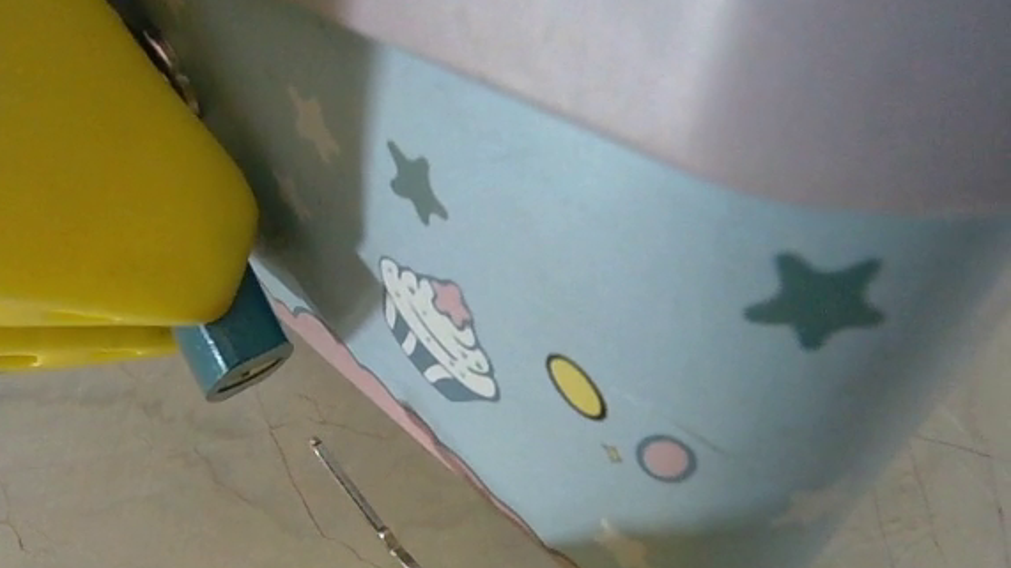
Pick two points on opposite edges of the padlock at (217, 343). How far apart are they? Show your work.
Actual size: about 1.1 cm
Edge pixels: (187, 360), (273, 314)
Size in pixels = sqrt((273 - 187)^2 + (360 - 314)^2) = 98 px
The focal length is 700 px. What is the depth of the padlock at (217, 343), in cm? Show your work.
Depth = focal length * actual size / size in pixels = 700 * 1.1 / 98 = 7.9 cm
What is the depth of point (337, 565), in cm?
14.1
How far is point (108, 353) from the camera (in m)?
0.088
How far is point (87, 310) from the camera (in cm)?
6.2
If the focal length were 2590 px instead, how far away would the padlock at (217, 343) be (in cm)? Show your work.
Depth = focal length * actual size / size in pixels = 2590 * 1.1 / 98 = 29.1 cm
